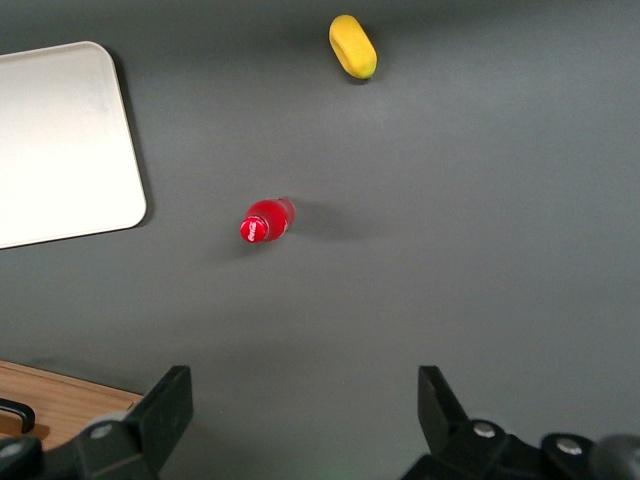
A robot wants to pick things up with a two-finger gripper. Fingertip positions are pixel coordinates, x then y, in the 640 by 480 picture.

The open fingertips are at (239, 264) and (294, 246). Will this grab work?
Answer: No

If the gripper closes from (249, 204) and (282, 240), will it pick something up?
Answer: Yes

